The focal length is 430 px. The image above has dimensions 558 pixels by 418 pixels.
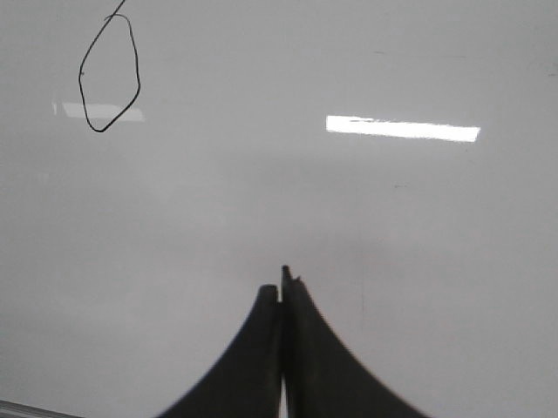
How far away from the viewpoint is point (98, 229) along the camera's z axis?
386 millimetres

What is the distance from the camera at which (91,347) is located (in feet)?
1.324

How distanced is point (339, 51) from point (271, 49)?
0.053 metres

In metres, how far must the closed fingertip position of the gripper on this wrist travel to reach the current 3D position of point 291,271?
0.239

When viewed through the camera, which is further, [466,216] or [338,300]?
[338,300]

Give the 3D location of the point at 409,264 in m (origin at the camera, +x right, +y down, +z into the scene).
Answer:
(0.103, 0.051, 0.334)

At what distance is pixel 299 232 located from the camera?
0.349 m

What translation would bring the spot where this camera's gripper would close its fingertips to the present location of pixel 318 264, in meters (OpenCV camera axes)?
(0.031, 0.021, 0.232)

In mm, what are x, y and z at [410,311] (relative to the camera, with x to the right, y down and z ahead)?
(105, 88, 338)

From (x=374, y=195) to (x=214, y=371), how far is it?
0.275m

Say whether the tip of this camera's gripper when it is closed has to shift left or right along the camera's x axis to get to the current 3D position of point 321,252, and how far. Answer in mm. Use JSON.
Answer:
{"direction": "right", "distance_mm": 33}

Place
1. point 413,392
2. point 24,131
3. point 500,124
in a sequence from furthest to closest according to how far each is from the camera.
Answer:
point 24,131, point 413,392, point 500,124

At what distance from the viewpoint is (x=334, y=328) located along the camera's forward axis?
35.2 cm

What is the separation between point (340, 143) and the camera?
335 millimetres

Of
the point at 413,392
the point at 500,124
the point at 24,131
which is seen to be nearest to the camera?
the point at 500,124

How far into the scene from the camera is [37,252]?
40.2 cm

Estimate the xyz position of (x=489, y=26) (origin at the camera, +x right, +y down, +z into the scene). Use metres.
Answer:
(0.149, -0.121, 0.304)

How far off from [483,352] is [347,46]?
254 mm

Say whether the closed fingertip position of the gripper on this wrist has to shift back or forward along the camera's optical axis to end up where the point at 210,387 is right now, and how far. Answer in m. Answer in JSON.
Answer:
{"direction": "back", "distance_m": 0.047}

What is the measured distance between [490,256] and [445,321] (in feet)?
0.199

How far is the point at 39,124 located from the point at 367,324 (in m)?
0.332

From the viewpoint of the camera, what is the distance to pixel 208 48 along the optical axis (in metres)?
0.347

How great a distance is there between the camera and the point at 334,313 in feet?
1.151

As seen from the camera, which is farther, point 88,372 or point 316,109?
point 88,372

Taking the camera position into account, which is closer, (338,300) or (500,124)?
(500,124)

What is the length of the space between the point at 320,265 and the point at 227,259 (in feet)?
0.258

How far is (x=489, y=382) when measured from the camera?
331 millimetres
